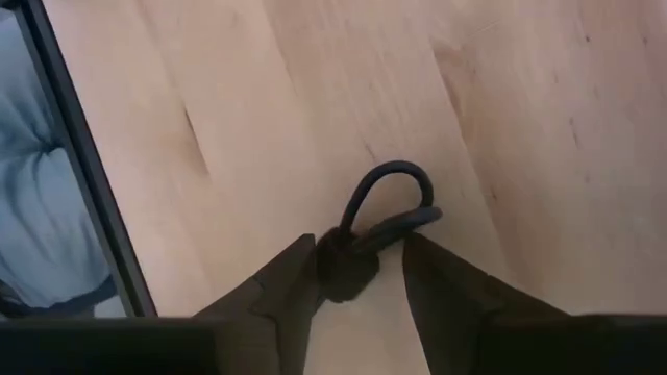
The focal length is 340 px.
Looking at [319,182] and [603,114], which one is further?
[319,182]

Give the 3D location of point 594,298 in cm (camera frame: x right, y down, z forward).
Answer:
(7.3, 3.0, 9.3)

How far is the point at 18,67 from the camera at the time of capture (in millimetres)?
469

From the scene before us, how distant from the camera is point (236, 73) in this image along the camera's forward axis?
12.3 centimetres

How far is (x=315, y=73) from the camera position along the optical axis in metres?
0.11

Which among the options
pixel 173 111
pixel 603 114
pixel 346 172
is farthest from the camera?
pixel 173 111

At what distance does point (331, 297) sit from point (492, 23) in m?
0.09

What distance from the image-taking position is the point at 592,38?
0.08 m

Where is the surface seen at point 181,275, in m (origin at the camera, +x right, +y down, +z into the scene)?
(-0.065, 0.037, 0.147)

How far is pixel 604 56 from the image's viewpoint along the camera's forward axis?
0.08 metres

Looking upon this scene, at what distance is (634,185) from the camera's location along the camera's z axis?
0.282ft

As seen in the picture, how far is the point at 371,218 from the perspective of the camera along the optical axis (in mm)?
108

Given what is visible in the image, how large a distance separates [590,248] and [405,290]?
0.169 feet

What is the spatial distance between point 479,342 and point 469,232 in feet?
0.14

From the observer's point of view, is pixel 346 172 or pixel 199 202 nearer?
pixel 346 172

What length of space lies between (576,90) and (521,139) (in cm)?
1.7

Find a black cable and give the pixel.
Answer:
(371,231)

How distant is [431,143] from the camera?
10.2 cm
